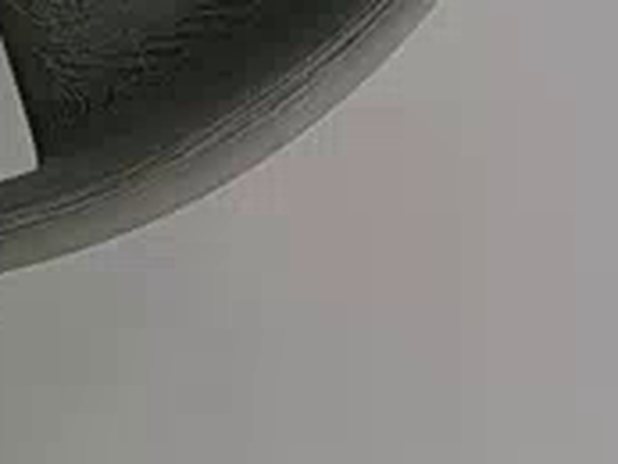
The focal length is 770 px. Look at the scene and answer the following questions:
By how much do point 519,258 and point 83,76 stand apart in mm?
204

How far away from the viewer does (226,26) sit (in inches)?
5.56

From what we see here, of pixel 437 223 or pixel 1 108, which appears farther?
pixel 437 223

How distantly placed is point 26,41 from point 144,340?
0.16m

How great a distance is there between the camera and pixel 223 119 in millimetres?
120

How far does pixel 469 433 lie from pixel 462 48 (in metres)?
0.14

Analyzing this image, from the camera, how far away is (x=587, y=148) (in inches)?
11.86

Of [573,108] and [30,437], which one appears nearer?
[30,437]

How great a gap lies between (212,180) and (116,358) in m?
0.17

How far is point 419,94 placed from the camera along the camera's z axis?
0.951 feet

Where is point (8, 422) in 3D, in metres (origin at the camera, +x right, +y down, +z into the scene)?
(-0.108, 0.069, 0.268)

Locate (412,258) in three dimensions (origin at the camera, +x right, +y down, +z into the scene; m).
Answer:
(0.038, 0.010, 0.291)

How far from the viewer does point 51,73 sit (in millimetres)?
138

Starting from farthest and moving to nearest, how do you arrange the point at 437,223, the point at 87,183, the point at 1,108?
the point at 437,223 > the point at 1,108 > the point at 87,183

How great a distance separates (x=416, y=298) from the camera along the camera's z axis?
292 mm

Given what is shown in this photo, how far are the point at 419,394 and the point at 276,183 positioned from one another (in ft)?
0.31

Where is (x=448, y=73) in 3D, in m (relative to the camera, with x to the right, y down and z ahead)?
(0.051, -0.059, 0.292)

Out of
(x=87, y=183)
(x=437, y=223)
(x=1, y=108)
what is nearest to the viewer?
(x=87, y=183)

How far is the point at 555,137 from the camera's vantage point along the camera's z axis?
29.9cm

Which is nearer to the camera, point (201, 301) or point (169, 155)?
point (169, 155)

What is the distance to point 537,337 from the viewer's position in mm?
300

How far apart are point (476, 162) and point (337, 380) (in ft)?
0.32

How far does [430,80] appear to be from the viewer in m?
0.29
